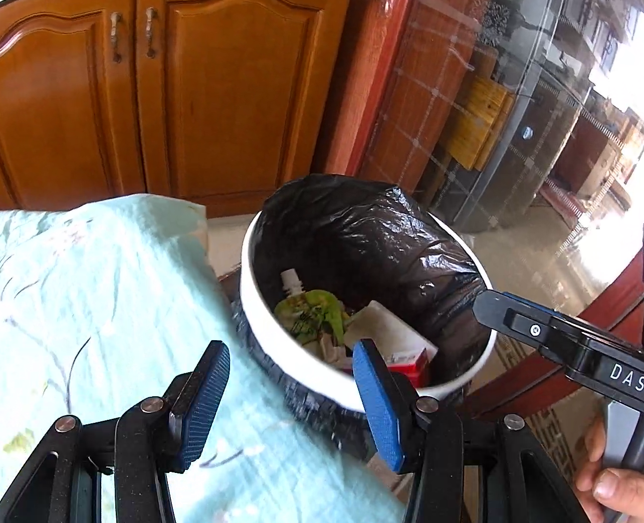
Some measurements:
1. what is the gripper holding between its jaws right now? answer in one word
nothing
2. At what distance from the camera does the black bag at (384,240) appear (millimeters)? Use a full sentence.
The estimated depth of the black bag at (384,240) from the camera is 301 mm.
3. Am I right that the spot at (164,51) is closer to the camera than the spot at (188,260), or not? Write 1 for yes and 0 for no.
0
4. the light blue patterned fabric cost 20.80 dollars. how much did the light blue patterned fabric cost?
the light blue patterned fabric cost 20.80 dollars.
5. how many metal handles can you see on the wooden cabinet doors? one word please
two
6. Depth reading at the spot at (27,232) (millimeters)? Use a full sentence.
The scene depth at the spot at (27,232) is 253 mm.
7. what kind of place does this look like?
it looks like a room in a home, with wooden cabinets and a patterned light blue cloth.
